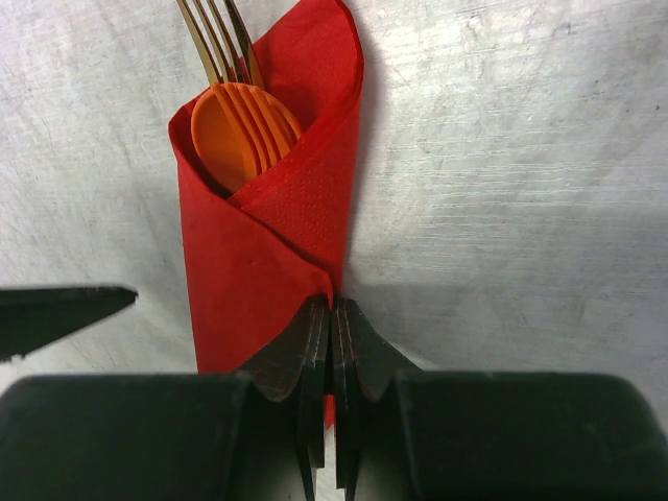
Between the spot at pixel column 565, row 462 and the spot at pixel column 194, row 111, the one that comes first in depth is the spot at pixel column 565, row 462.
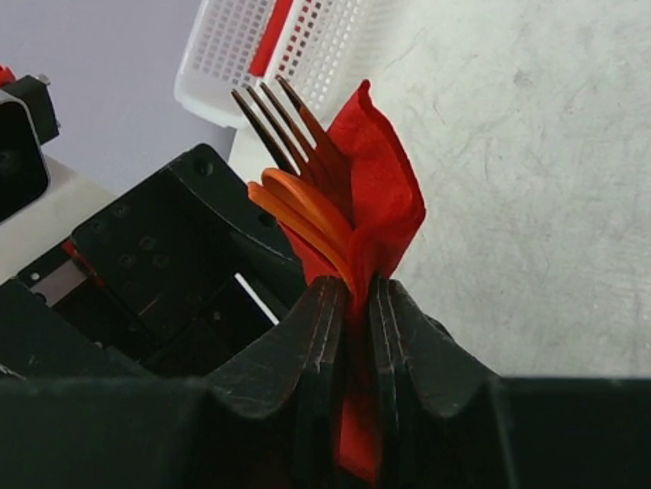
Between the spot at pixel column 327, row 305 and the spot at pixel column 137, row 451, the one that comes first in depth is the spot at pixel column 137, row 451.
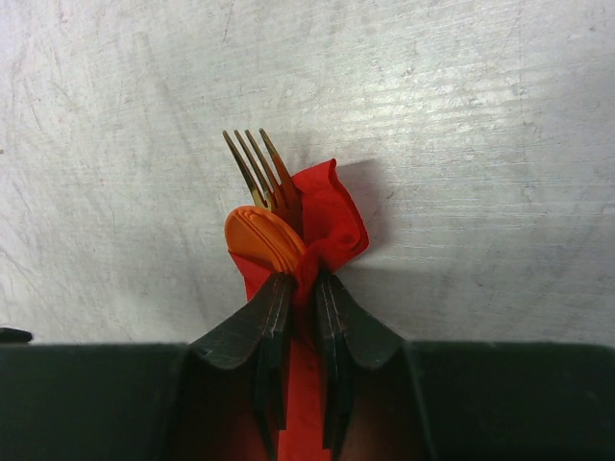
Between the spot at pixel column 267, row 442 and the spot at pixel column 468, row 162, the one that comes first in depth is the spot at pixel column 267, row 442.
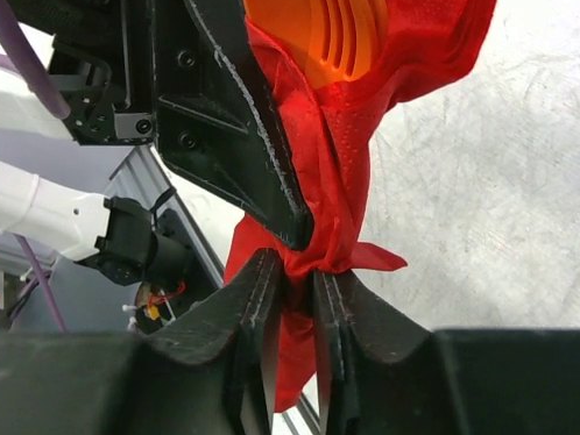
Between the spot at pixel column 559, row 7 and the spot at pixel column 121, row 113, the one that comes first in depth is the spot at pixel column 121, row 113.
